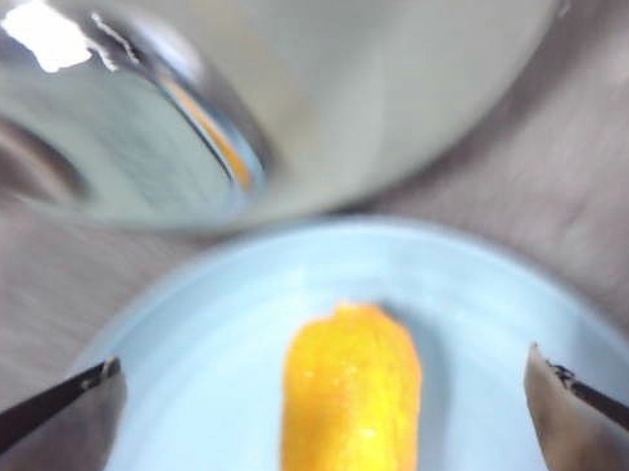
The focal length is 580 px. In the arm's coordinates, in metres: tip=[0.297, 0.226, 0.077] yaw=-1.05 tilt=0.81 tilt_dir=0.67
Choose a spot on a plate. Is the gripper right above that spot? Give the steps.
Plate: at (206, 394)
Where the gripper would land: (344, 399)
Offset right in the image ≈ -0.052 m
Offset up in the image ≈ 0.009 m
Image right, in the arm's axes = (cos(yaw), sin(yaw)) = (cos(-1.05), sin(-1.05)) = (0.498, -0.867)
Image up, in the arm's axes = (-sin(yaw), cos(yaw)) = (0.867, 0.498)
Move = offset right · image right + offset up · image up = -0.052 · (0.498, -0.867) + 0.009 · (0.867, 0.498) = (-0.018, 0.050) m
Target = tip + move = (0.297, 0.226) + (-0.018, 0.050) = (0.279, 0.276) m
Length of the move = √((-0.018)² + 0.050²) = 0.053 m
Lined up (within 0.02 m)? 0.053 ≥ 0.02, so no
